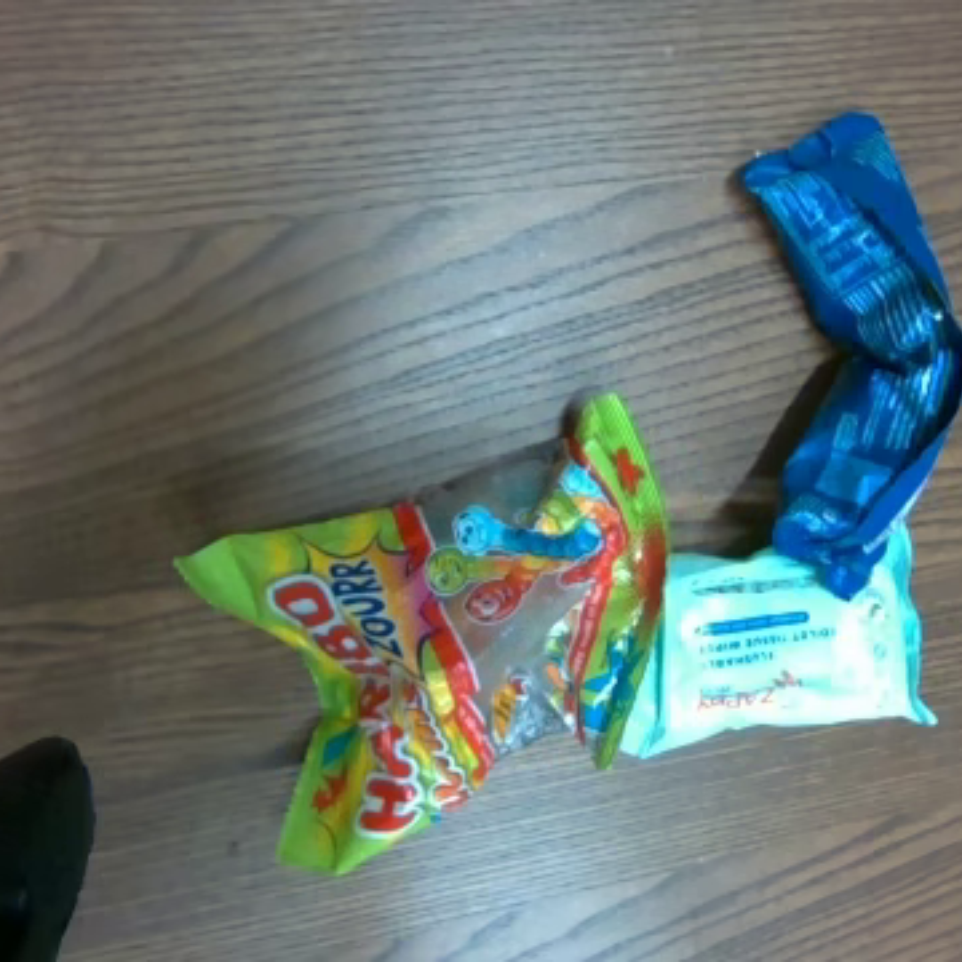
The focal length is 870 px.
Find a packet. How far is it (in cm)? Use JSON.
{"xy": [778, 656], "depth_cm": 33.2}
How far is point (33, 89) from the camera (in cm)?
28.8
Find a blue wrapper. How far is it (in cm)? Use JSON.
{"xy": [832, 188], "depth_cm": 31.7}
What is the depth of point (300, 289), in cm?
31.2
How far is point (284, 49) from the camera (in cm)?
30.2
